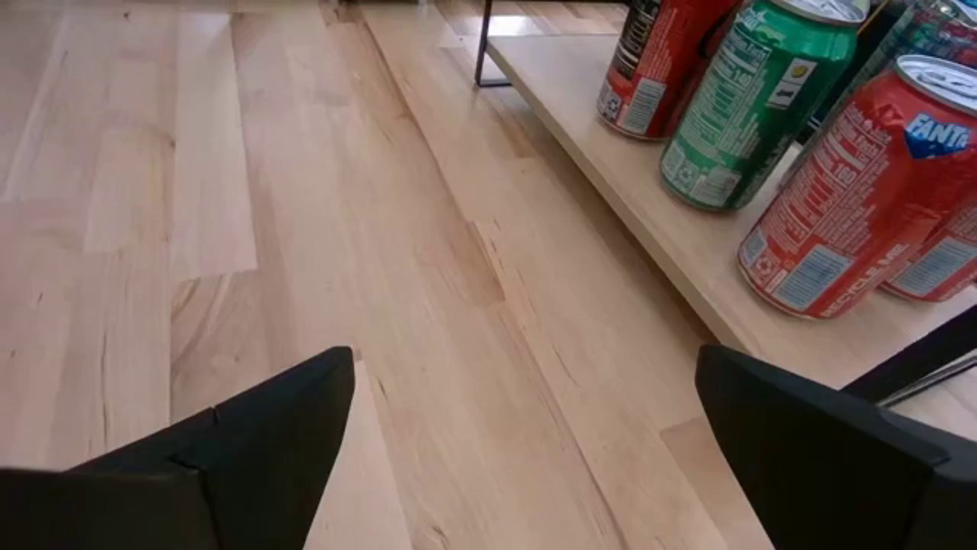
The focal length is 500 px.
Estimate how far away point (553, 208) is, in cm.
37.5
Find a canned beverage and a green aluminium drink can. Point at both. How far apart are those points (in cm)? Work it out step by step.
Canned beverage: pixel (666, 29), depth ≈ 30.9 cm
Green aluminium drink can: pixel (782, 58), depth ≈ 24.6 cm
Offset across the image ≈ 5.8 cm
Depth offset = 30.9 - 24.6 = 6.3 cm
Total distance = √(offset across the image² + depth offset²) = √(5.8² + 6.3²) = 8.6 cm
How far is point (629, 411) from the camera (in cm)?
26.9
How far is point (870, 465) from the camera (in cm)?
6.4
